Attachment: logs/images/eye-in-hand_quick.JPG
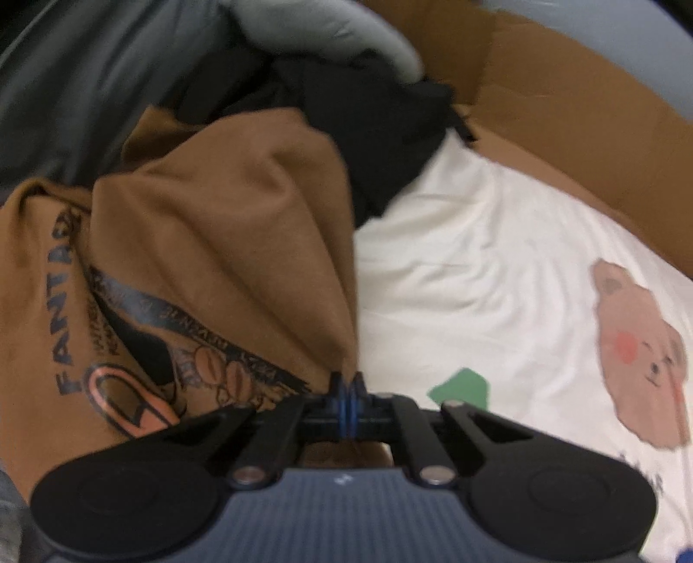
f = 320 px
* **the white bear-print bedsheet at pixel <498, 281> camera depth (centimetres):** 26.8
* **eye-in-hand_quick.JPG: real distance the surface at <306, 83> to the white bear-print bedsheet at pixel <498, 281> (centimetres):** 26.9
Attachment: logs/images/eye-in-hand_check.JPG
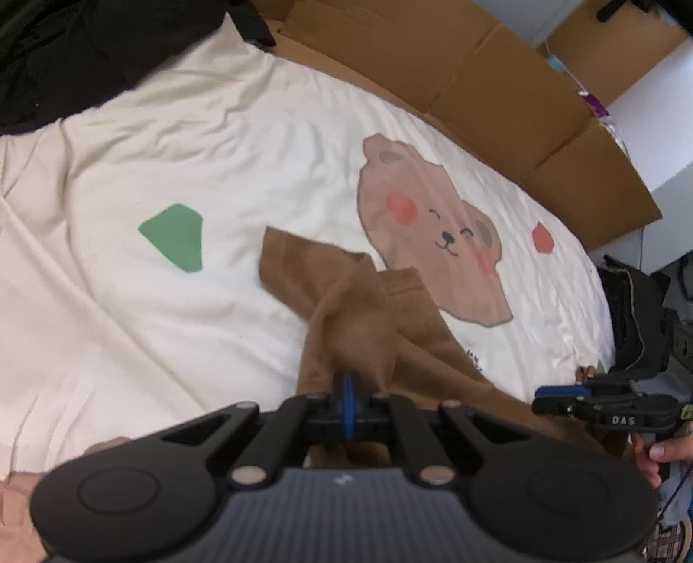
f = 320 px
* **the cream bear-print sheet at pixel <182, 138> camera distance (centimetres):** 22.4
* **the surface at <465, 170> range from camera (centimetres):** 41.6
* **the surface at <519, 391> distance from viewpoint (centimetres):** 28.1
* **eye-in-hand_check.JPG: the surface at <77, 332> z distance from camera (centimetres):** 14.4
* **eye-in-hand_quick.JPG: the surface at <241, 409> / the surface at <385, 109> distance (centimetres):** 28.0
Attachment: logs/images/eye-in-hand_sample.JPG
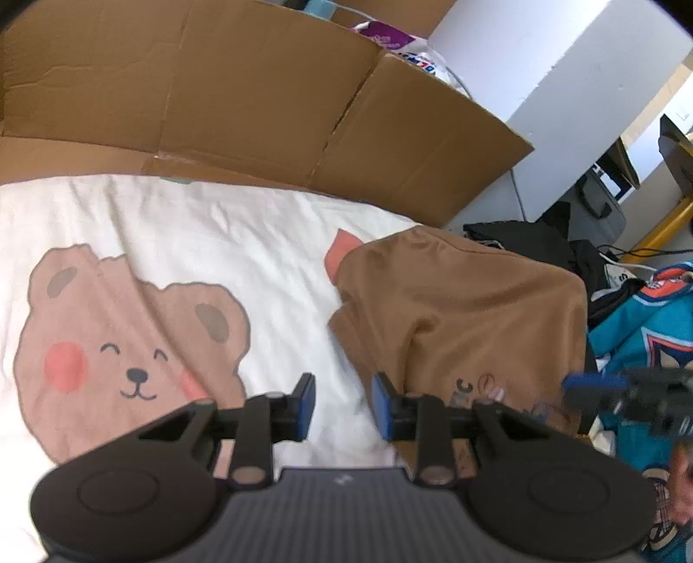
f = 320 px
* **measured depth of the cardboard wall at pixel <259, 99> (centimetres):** 31.9
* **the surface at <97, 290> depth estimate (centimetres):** 20.3
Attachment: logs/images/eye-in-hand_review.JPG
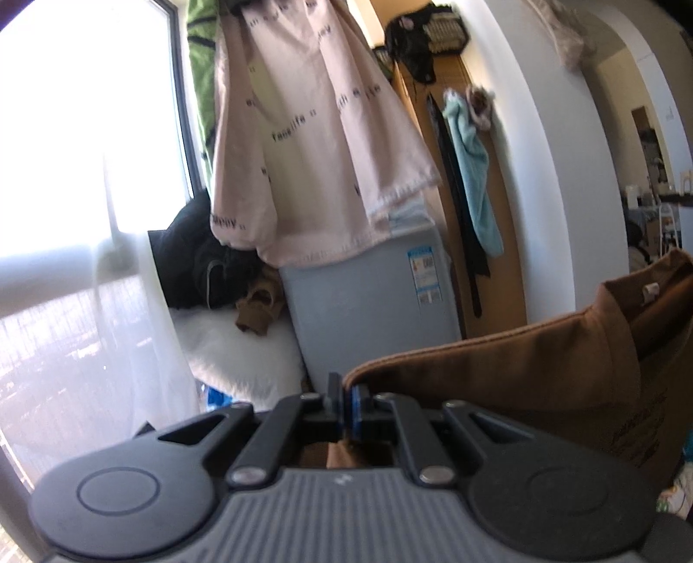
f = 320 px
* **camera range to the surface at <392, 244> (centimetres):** 85.2
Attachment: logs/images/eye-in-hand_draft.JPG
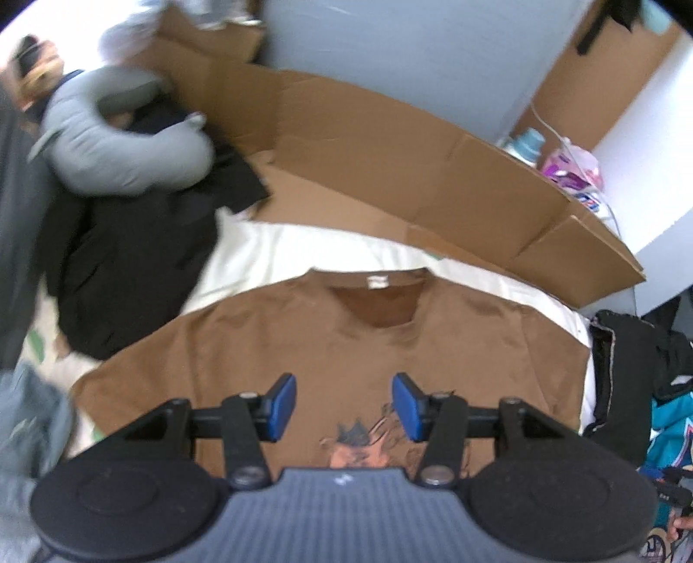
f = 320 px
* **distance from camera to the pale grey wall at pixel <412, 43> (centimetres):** 33.7
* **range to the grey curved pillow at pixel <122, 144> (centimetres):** 30.1
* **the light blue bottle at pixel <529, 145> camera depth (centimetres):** 44.4
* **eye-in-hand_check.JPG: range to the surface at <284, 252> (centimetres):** 21.5
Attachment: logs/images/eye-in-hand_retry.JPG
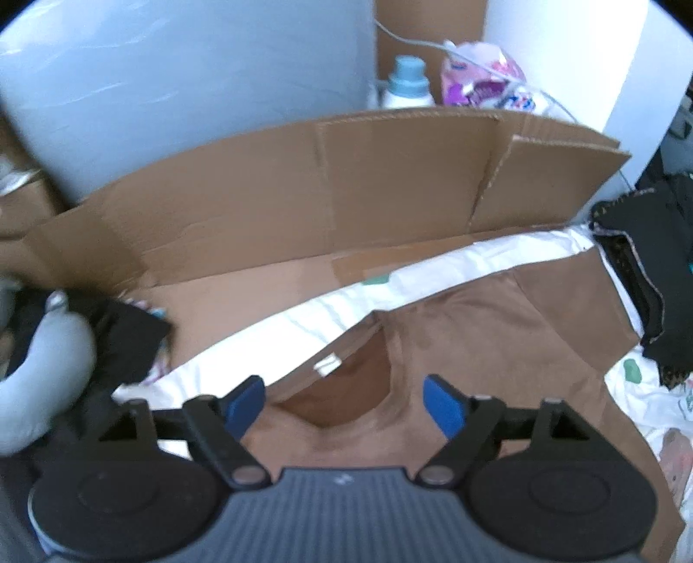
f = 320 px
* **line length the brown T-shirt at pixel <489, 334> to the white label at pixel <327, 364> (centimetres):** 20.2
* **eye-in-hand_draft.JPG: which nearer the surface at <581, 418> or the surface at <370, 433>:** surface at <370, 433>
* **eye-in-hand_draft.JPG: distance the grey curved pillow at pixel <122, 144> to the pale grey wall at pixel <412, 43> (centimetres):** 40.4
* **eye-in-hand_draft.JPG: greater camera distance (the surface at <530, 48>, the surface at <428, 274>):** surface at <428, 274>
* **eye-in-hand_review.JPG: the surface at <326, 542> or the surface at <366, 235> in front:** surface at <326, 542>
